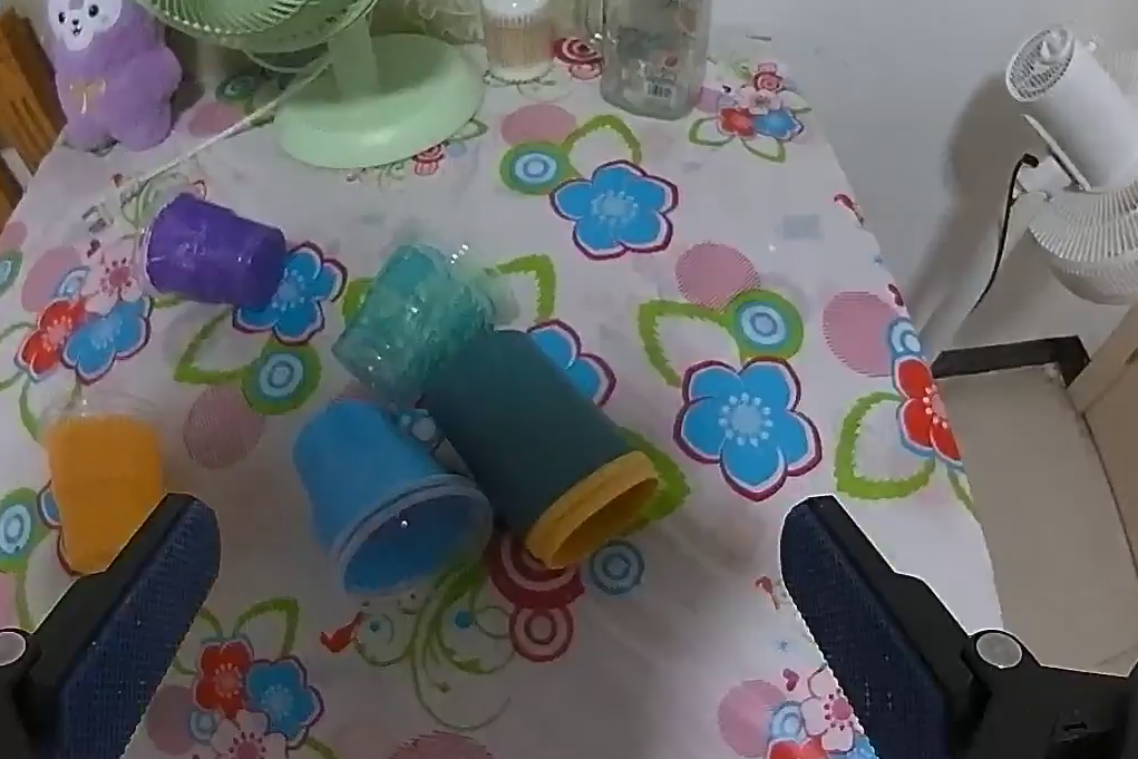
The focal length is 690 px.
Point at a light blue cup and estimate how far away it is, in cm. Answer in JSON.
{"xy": [382, 493], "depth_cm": 26.4}
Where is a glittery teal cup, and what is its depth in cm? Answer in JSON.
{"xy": [410, 320], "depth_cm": 33.6}
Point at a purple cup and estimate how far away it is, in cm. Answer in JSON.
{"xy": [215, 250], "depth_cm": 38.6}
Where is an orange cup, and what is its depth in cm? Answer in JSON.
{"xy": [104, 476], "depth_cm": 29.1}
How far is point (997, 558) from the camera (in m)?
0.911
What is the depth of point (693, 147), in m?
0.484
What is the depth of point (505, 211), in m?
0.455
